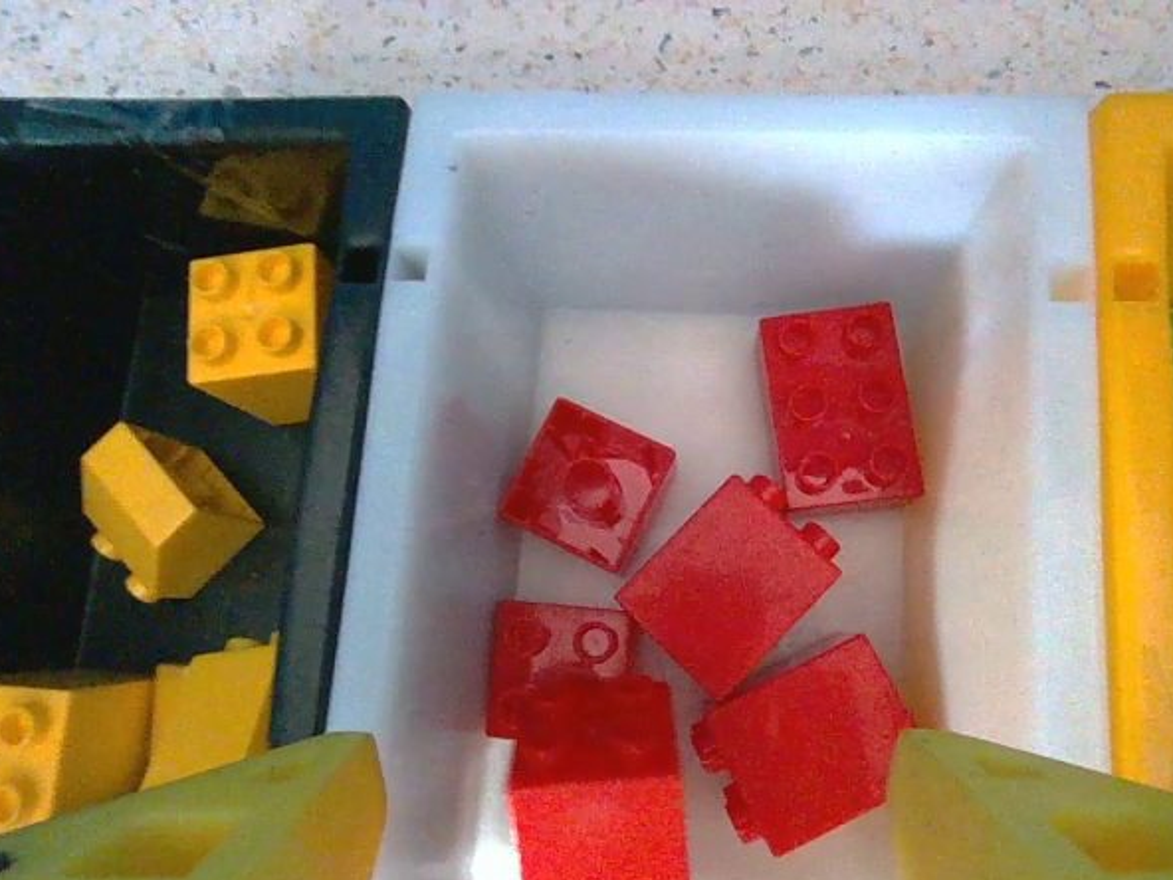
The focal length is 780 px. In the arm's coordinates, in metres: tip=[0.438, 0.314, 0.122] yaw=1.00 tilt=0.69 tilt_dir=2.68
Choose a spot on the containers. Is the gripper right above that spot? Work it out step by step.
Containers: pixel (724, 123)
Where the gripper would land: (661, 731)
Gap right in the image ≈ 0.016 m
Gap up in the image ≈ 0.105 m
Image right, in the arm's axes = (cos(yaw), sin(yaw)) = (cos(1.00), sin(1.00)) = (0.540, 0.841)
Image up, in the arm's axes = (-sin(yaw), cos(yaw)) = (-0.841, 0.540)
Move = gap right × image right + gap up × image up = 0.016 × (0.540, 0.841) + 0.105 × (-0.841, 0.540) = (-0.080, 0.070) m
Target = tip + move = (0.438, 0.314) + (-0.080, 0.070) = (0.358, 0.384) m
Distance to move = √((-0.080)² + 0.070²) = 0.106 m
Lined up (within 0.02 m)? 0.106 ≥ 0.02, so no
